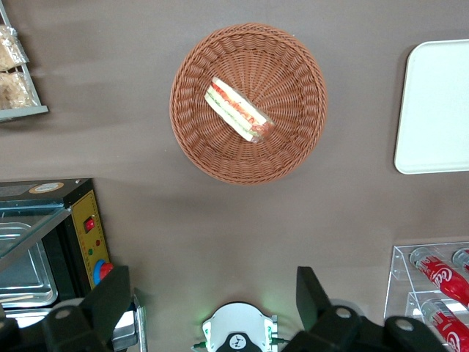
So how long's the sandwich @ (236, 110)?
about 13.9cm
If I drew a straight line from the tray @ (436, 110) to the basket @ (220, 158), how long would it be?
about 45.8cm
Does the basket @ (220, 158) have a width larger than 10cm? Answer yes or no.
yes
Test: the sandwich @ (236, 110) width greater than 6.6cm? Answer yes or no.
no
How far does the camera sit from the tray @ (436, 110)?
about 58.5cm
